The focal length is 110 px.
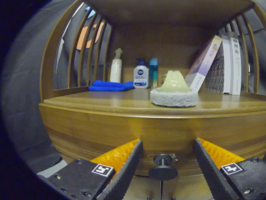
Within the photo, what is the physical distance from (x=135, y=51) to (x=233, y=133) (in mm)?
484

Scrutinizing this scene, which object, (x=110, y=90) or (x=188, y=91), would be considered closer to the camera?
(x=188, y=91)

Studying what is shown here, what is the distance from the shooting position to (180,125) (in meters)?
0.124

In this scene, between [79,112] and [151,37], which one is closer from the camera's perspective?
[79,112]

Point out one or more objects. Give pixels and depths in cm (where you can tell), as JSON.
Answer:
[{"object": "pale handle", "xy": [173, 83], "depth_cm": 15.0}, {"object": "dark round drawer knob", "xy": [163, 165]}, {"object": "bench", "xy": [116, 102], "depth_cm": 18.5}]

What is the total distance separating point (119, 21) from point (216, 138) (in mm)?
590

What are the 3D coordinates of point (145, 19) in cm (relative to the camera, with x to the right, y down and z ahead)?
(1.8, -40.7, 37.1)

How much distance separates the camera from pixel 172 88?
0.146 metres

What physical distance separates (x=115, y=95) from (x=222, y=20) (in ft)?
1.712

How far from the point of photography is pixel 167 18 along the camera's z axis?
0.337 meters

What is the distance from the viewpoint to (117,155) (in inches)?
4.26

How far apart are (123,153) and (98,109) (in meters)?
0.077

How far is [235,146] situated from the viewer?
109mm

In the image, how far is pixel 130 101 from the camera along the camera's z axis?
185mm

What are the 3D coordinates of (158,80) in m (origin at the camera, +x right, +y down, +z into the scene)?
(0.103, -0.094, 0.452)

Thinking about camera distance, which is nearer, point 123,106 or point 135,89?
point 123,106

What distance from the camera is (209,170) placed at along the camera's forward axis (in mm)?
63

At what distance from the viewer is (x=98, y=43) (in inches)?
15.08
